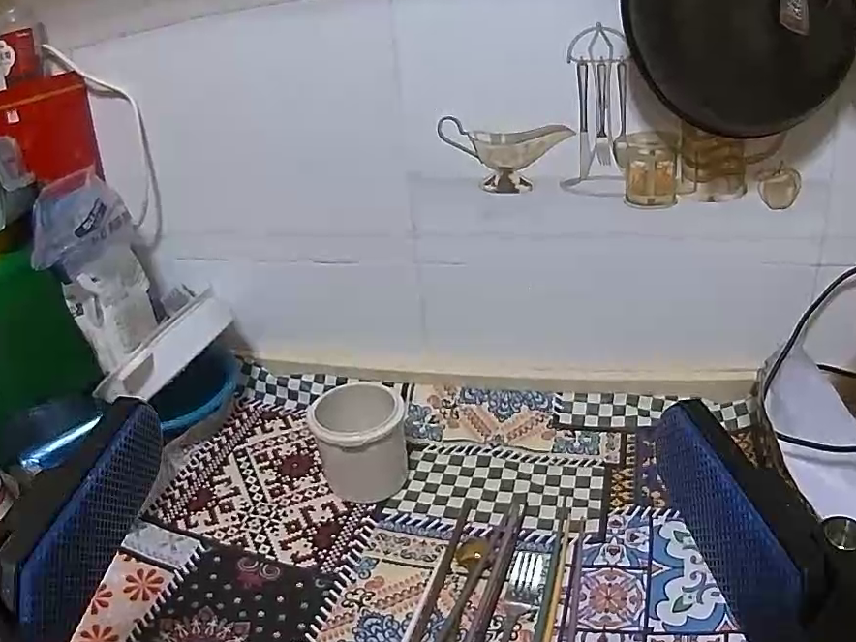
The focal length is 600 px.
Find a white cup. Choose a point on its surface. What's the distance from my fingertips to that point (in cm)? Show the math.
Where the fingertips would meet: pixel (408, 404), depth ≈ 12.9 cm
White cup: pixel (361, 441), depth ≈ 50.7 cm
Forward = object depth − fingertip depth = 50.7 − 12.9 = 37.8 cm
Right of the fingertips ≈ -3.8 cm
Down from the fingertips ≈ 14.1 cm
Straight-line distance = √(forward² + right² + down²) = √(37.8² + (-3.8)² + 14.1²) = 40.5 cm
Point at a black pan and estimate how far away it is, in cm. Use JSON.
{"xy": [742, 8], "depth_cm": 39.9}
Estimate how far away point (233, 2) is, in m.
0.593
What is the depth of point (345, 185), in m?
0.642
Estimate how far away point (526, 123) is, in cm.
56.4
